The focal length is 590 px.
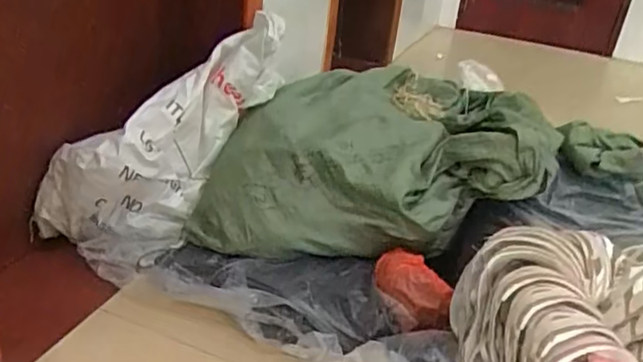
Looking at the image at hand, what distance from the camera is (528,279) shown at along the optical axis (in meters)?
0.83

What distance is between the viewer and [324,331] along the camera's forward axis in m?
1.05

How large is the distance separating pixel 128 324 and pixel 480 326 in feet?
2.27

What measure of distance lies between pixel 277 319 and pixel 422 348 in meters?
0.31

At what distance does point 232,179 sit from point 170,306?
296 millimetres

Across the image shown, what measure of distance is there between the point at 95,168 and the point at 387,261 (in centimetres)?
63.7

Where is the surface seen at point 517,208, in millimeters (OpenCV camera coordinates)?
(406, 56, 1244)

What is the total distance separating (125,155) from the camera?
48.12 inches

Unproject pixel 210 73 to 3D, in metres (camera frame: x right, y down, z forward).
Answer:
(-0.249, -0.241, 1.333)

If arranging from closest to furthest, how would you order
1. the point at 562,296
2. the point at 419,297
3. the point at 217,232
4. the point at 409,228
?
the point at 562,296 → the point at 419,297 → the point at 409,228 → the point at 217,232

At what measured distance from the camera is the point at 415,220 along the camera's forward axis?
1172 millimetres

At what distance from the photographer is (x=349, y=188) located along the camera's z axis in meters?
1.18

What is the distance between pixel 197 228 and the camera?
4.215 feet

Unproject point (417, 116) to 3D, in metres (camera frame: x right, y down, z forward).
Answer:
(0.226, -0.153, 1.412)

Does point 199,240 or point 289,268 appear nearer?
point 289,268

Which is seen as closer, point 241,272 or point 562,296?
point 562,296

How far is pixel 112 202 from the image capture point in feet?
4.16

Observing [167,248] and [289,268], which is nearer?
[289,268]

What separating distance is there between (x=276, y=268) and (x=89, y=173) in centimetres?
45.3

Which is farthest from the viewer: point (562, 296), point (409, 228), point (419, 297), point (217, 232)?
point (217, 232)

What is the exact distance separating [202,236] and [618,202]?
0.91m

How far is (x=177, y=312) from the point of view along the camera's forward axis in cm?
116.7

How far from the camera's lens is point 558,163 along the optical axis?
1.31 metres
